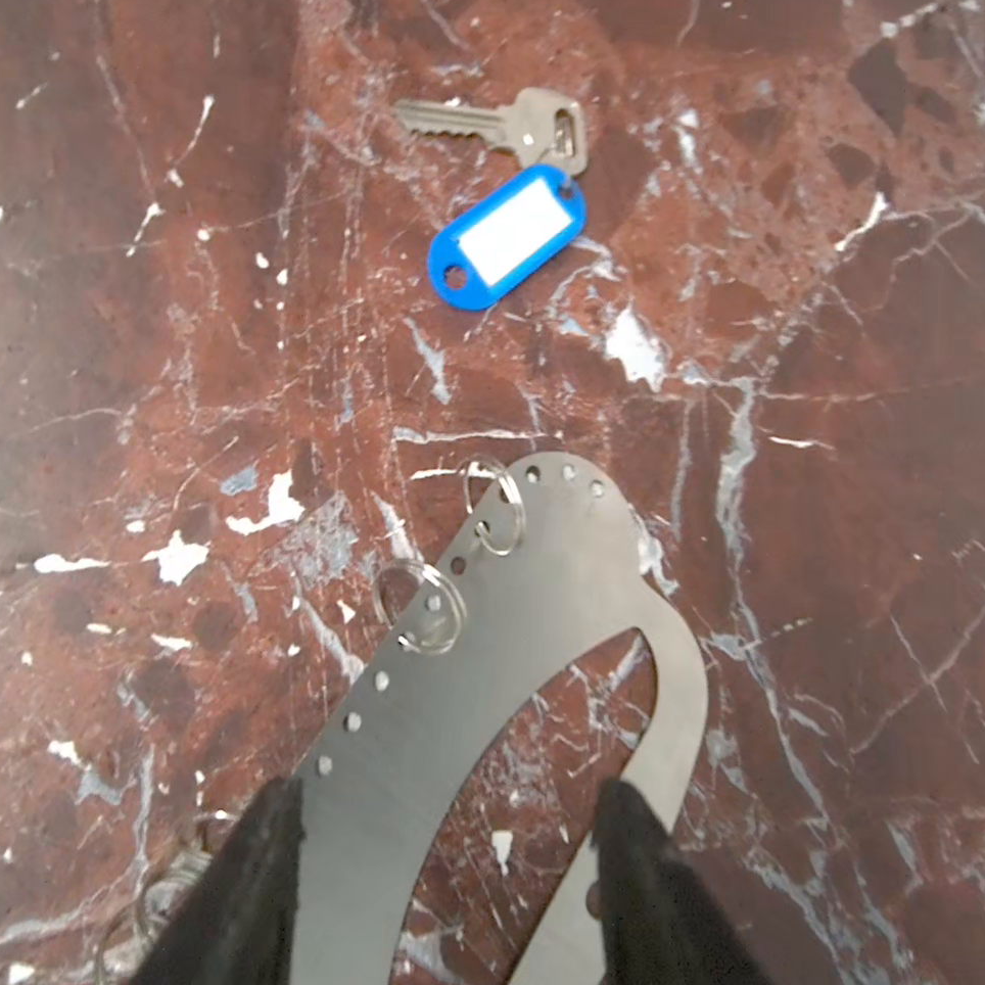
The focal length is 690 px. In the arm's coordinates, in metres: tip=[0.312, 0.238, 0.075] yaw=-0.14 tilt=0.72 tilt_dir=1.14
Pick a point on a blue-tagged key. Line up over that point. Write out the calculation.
Blue-tagged key: at (528, 219)
Where the gripper would land: (362, 724)
Offset right in the image ≈ 0.041 m
Offset up in the image ≈ 0.117 m
Image right, in the arm's axes = (cos(yaw), sin(yaw)) = (cos(-0.14), sin(-0.14)) = (0.990, -0.140)
Image up, in the arm's axes = (-sin(yaw), cos(yaw)) = (0.140, 0.990)
Move = offset right · image right + offset up · image up = 0.041 · (0.990, -0.140) + 0.117 · (0.140, 0.990) = (0.057, 0.110) m
Goal = tip + move = (0.312, 0.238) + (0.057, 0.110) = (0.369, 0.348) m
Distance to move = √(0.057² + 0.110²) = 0.124 m
Lined up before moving (within 0.02 m)? 0.124 ≥ 0.02, so no
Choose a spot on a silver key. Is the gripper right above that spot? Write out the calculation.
Silver key: at (535, 129)
Where the gripper would land: (362, 724)
Offset right in the image ≈ 0.045 m
Offset up in the image ≈ 0.143 m
Image right, in the arm's axes = (cos(yaw), sin(yaw)) = (cos(-0.14), sin(-0.14)) = (0.990, -0.140)
Image up, in the arm's axes = (-sin(yaw), cos(yaw)) = (0.140, 0.990)
Move = offset right · image right + offset up · image up = 0.045 · (0.990, -0.140) + 0.143 · (0.140, 0.990) = (0.065, 0.135) m
Goal = tip + move = (0.312, 0.238) + (0.065, 0.135) = (0.377, 0.373) m
Distance to move = √(0.065² + 0.135²) = 0.150 m
Lined up (within 0.02 m)? 0.150 ≥ 0.02, so no
